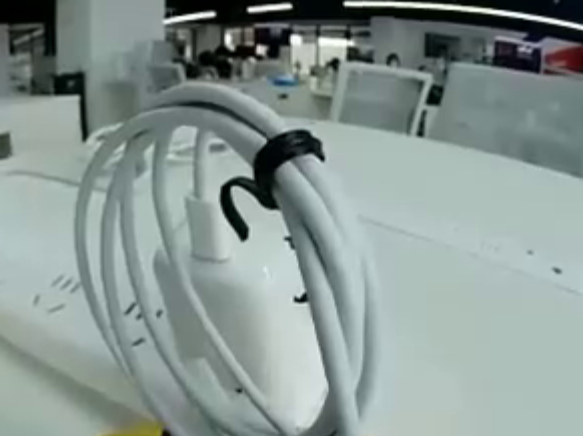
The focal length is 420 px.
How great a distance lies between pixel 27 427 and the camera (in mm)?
126

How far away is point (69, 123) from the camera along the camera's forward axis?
195.4cm

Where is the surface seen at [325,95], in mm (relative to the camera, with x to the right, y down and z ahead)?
(214, -732, 2464)

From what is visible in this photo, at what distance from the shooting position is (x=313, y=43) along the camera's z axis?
198.21 inches

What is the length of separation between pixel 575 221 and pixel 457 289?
316 mm

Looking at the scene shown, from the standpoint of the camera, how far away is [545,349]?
206 mm

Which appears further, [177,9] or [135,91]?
[177,9]

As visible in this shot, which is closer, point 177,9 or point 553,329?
point 553,329

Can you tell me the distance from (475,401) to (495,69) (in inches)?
39.31

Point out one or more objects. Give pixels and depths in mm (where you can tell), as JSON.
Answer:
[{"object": "charger", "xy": [231, 309]}, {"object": "power strip", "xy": [37, 297]}, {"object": "socket bar", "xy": [485, 243], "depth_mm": 349}]

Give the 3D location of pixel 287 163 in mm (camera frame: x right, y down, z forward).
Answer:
(-1, -9, 72)

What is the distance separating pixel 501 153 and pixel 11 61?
18.522ft

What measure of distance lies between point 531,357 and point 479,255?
0.433 feet

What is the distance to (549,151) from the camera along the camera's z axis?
0.86m

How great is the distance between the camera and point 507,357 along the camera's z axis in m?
0.20

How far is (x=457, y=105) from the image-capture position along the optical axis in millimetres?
1035

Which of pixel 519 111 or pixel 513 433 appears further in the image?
pixel 519 111

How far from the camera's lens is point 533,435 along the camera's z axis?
0.482ft
